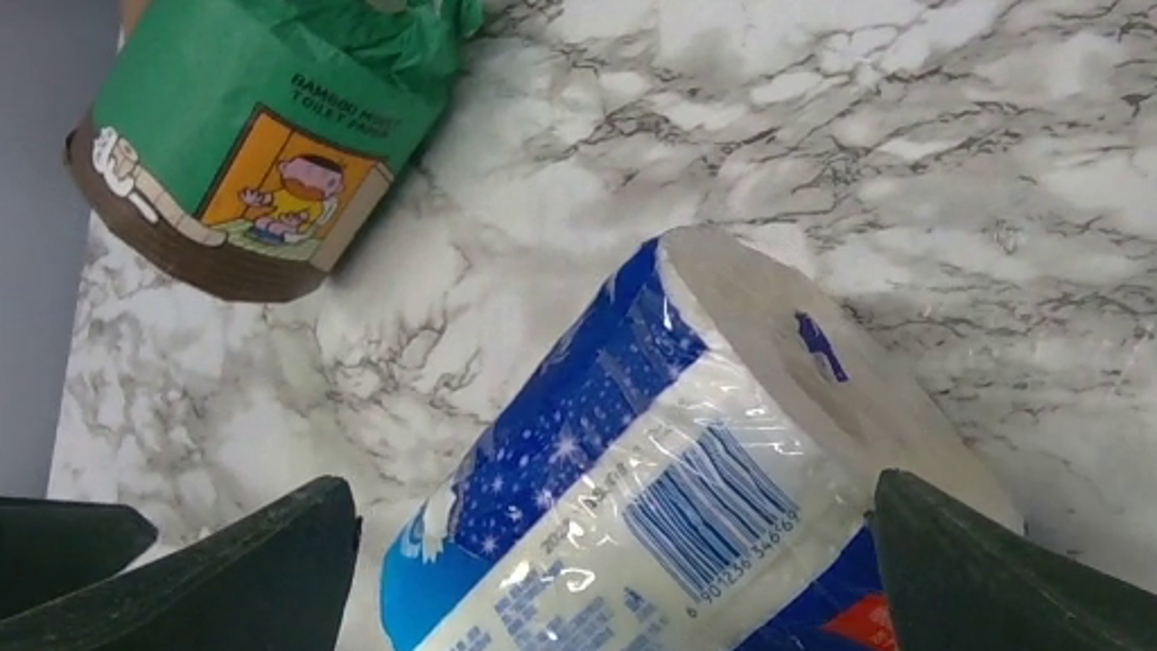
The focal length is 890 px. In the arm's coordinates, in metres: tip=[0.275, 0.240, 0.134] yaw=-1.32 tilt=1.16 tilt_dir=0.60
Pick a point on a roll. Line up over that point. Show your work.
Roll: pixel (633, 597)
Spot straight below the gripper: (665, 497)
Error right in the image ~ -0.010 m
Error up in the image ~ -0.018 m
Image right, in the arm's axes = (cos(yaw), sin(yaw)) = (cos(-1.32), sin(-1.32)) = (0.248, -0.969)
Image up, in the arm's axes = (-sin(yaw), cos(yaw)) = (0.969, 0.248)
Move = error right * image right + error up * image up = -0.010 * (0.248, -0.969) + (-0.018) * (0.969, 0.248) = (-0.020, 0.005) m
New position = tip + move = (0.275, 0.240) + (-0.020, 0.005) = (0.255, 0.245) m
Distance to move = sqrt((-0.020)**2 + 0.005**2) = 0.021 m
Lined up before moving (within 0.02 m)? 0.021 >= 0.02, so no
